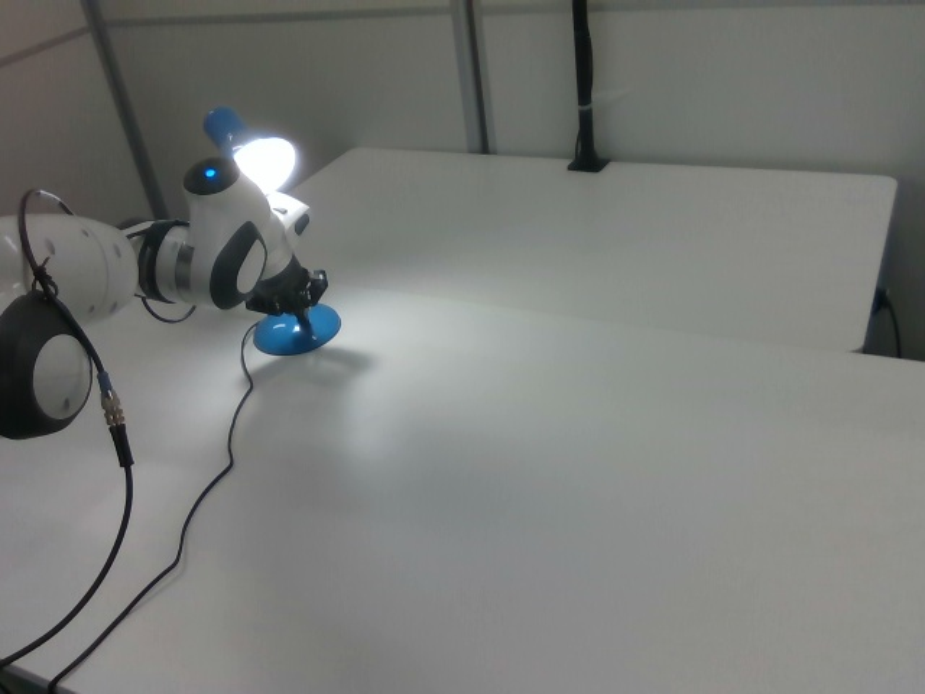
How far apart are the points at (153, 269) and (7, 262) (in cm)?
32.3
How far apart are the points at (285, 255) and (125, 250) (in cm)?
34.9
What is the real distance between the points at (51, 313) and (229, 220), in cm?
37.3
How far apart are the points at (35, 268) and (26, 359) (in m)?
0.12
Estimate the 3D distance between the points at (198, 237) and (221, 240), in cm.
2.7
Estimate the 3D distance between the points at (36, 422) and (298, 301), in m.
0.64
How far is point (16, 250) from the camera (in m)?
0.75
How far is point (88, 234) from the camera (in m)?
0.82
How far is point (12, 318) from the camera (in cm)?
69.4
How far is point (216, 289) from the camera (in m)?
1.05
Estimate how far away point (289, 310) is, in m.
1.33
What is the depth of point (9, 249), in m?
0.74
